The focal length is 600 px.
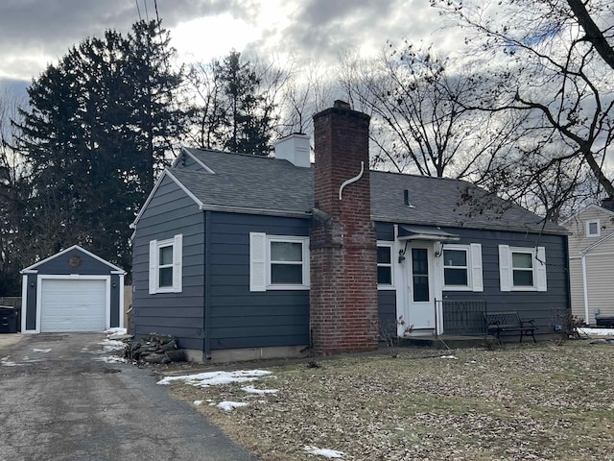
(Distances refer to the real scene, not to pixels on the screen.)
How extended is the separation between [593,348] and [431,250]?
4301 mm

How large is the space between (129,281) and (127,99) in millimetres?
10579

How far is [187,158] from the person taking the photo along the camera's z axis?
52.4ft

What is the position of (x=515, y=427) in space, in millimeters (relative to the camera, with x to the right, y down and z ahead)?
(2189, 2068, 6320)

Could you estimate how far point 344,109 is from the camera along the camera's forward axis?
1314cm

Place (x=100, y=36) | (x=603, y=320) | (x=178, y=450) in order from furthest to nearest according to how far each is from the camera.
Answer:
1. (x=100, y=36)
2. (x=603, y=320)
3. (x=178, y=450)

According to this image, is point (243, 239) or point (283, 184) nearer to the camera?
point (243, 239)

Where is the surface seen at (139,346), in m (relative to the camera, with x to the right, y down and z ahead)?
(-3.52, 2.43, 12.67)

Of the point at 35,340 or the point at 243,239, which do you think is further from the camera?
the point at 35,340

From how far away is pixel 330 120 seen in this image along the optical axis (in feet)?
42.5

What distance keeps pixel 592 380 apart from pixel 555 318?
8259 mm

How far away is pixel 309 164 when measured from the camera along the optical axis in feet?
56.5

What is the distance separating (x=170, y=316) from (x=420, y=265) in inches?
240

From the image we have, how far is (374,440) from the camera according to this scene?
5812 millimetres

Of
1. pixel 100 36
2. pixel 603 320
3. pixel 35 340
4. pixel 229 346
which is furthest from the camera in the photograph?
pixel 100 36

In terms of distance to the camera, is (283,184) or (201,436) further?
(283,184)

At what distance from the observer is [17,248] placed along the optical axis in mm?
30859

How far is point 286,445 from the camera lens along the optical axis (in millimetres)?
5648

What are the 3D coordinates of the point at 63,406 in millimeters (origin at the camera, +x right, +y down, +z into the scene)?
(-3056, 2212, 7570)

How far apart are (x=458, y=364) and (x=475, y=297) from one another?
5084 mm

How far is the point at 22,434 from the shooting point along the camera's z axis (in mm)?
6125

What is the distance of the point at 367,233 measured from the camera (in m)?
13.1

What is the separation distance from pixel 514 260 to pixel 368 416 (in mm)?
11041
